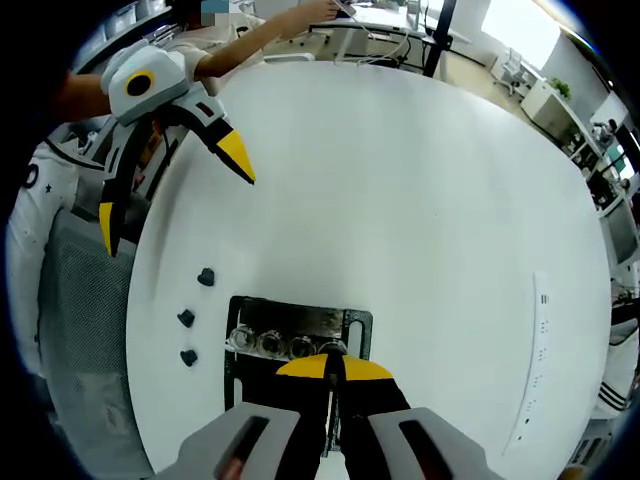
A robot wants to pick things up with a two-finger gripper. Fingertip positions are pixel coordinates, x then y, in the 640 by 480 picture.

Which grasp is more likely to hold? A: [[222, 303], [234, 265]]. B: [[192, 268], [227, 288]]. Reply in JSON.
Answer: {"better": "B", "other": "misses"}

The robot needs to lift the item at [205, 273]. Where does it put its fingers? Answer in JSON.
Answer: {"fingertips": [[203, 295], [214, 259]]}

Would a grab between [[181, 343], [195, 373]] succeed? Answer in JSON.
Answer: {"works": true}

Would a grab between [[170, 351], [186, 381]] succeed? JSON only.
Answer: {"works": false, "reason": "misses"}

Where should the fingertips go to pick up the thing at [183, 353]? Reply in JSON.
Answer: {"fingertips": [[182, 362], [201, 350]]}

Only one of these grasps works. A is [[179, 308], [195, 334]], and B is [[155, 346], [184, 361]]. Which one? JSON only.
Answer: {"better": "A", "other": "misses"}

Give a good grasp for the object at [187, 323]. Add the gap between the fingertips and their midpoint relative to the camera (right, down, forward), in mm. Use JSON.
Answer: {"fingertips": [[188, 300], [190, 337]], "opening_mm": 42, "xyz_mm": [-152, 70, 186]}

